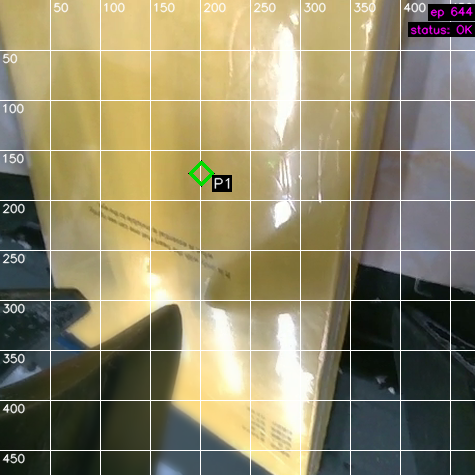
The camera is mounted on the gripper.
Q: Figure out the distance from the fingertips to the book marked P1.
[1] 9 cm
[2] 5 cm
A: 2
